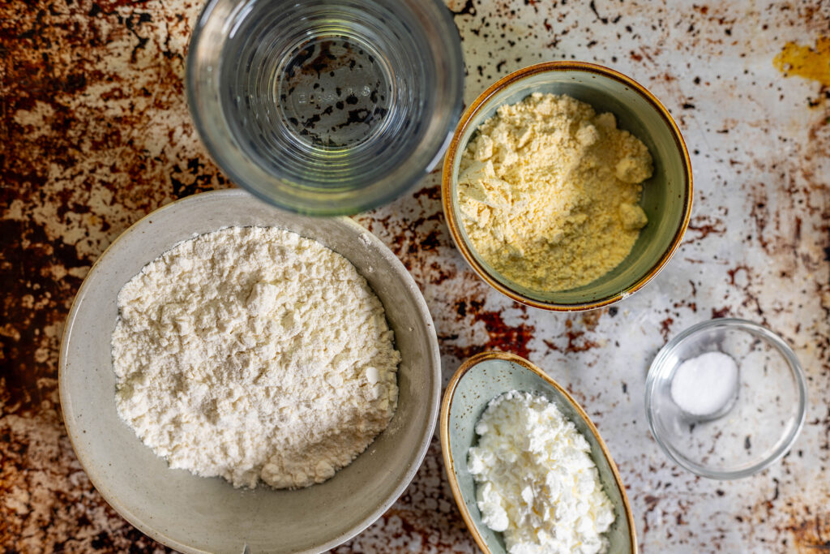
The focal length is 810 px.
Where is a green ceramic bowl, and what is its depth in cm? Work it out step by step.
Pixel: (656, 188)
Edges: (528, 69), (646, 281)
Apparent size = sqrt((646 - 528)^2 + (281 - 69)^2) = 243 px
Physical size: about 9.8 cm
Depth = focal length * physical size / apparent size = 810 * 9.8 / 243 = 32.7 cm
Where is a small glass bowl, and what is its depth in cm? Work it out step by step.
Pixel: (742, 415)
Edges: (672, 458), (787, 345)
Apparent size = sqrt((787 - 672)^2 + (458 - 345)^2) = 161 px
Physical size: about 7.3 cm
Depth = focal length * physical size / apparent size = 810 * 7.3 / 161 = 36.7 cm
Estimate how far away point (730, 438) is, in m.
0.37
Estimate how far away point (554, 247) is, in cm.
33.8
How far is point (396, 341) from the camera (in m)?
0.34
